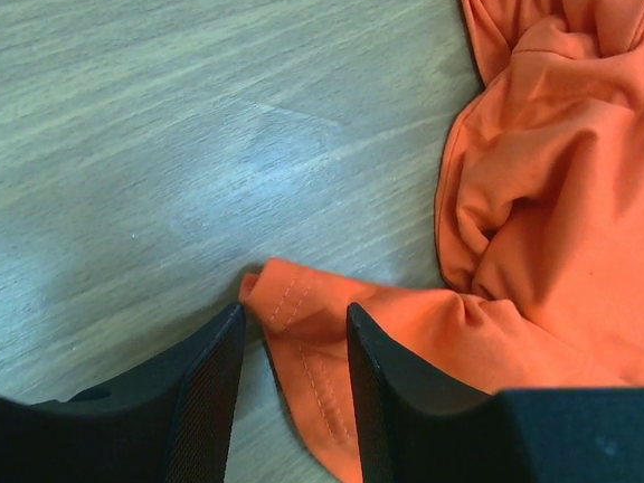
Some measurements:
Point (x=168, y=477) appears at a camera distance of 6.7 cm.
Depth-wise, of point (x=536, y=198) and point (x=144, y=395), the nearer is point (x=144, y=395).
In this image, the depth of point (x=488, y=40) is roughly 21.2 cm.
